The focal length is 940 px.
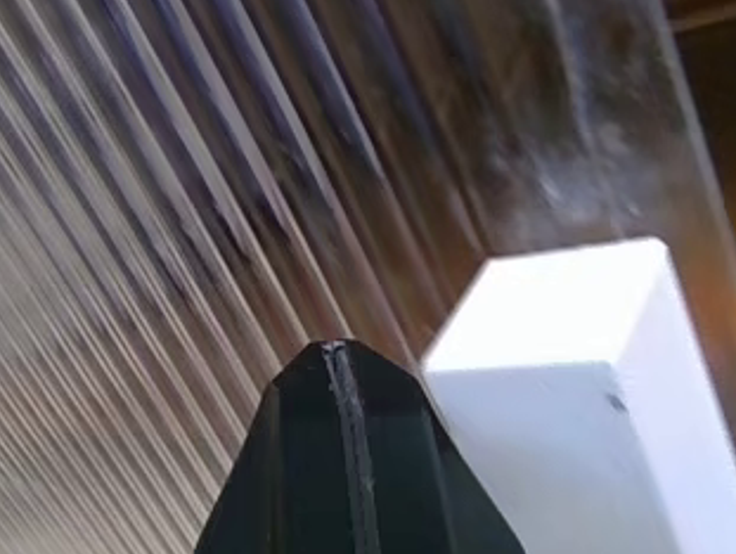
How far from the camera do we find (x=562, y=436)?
3.59 inches

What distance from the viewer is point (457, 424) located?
96 millimetres

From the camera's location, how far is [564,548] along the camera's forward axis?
99mm

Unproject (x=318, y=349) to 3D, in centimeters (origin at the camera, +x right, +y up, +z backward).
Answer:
(-0.6, -0.8, -10.3)

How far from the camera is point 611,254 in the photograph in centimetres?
10.3

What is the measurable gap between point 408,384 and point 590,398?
1.7cm

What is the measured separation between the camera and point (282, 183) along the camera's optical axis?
0.417 feet

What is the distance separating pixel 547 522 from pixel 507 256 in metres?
0.03

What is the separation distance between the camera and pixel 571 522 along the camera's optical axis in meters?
0.10

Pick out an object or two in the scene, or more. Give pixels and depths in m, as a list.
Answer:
- white handle [616, 465]: 0.091 m

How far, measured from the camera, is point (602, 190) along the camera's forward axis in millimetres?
108

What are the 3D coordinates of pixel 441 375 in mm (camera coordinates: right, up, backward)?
(7, -10, -95)

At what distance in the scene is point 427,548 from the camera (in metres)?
0.07

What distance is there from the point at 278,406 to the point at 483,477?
0.075 ft
